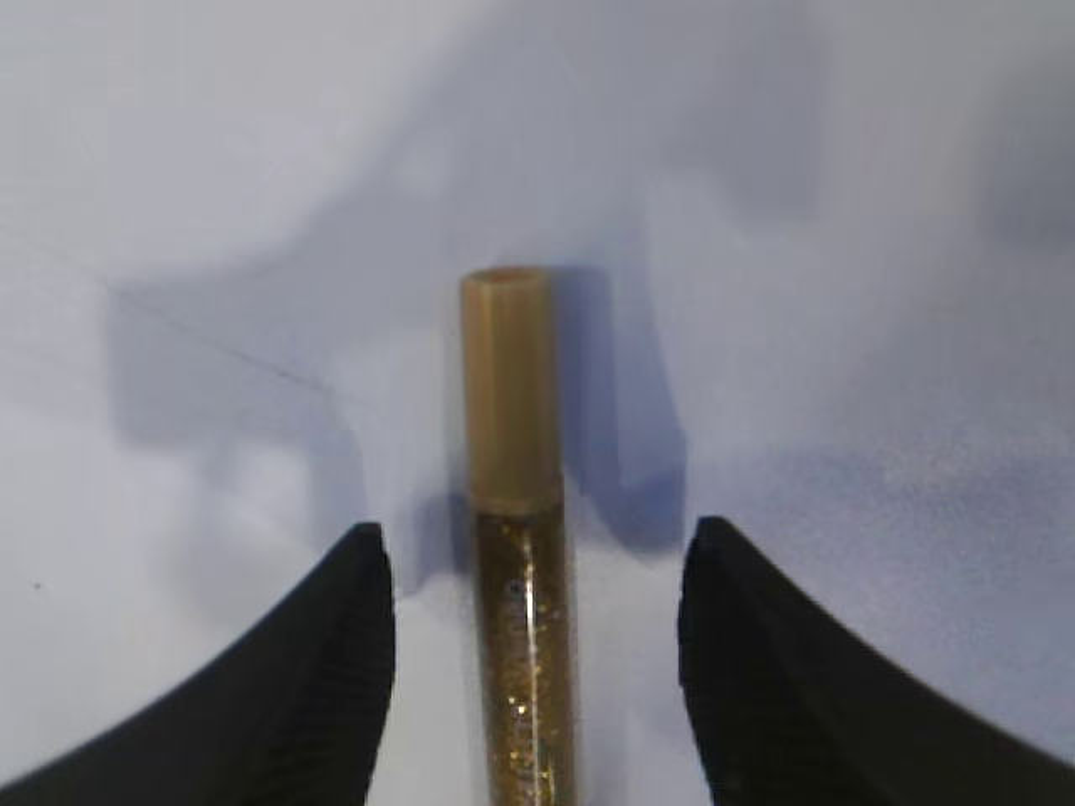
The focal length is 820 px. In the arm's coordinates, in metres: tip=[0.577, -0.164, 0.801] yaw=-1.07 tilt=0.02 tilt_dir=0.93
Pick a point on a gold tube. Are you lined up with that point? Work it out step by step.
Gold tube: pixel (523, 573)
Going straight down, the gripper lands at: (533, 544)
Gap right in the image ≈ -0.001 m
Gap up in the image ≈ -0.002 m
Image right, in the arm's axes = (cos(yaw), sin(yaw)) = (cos(-1.07), sin(-1.07)) = (0.480, -0.877)
Image up, in the arm's axes = (-sin(yaw), cos(yaw)) = (0.877, 0.480)
Move = gap right · image right + gap up · image up = -0.001 · (0.480, -0.877) + (-0.002) · (0.877, 0.480) = (-0.002, 0.000) m
New position = tip + move = (0.577, -0.164) + (-0.002, 0.000) = (0.575, -0.164) m
Length of the move = √((-0.002)² + 0.000²) = 0.002 m
Lined up (within 0.02 m)? 0.002 < 0.02, so yes
